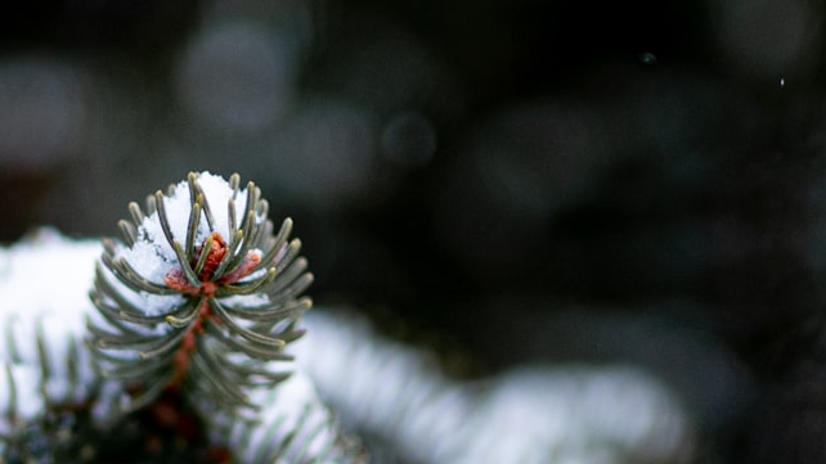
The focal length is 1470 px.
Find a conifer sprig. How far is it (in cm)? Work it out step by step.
Pixel: (200, 293)
Opposite edges: (143, 404), (248, 183)
Apparent span = √((248 - 143)² + (404 - 183)²) = 245 px
Physical span ≈ 4.2 cm
Distance from the camera = focal length × physical span / apparent span = 1470 × 4.2 / 245 = 25.2 cm
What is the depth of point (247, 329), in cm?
25.5
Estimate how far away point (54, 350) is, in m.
0.28
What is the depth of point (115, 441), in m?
0.29
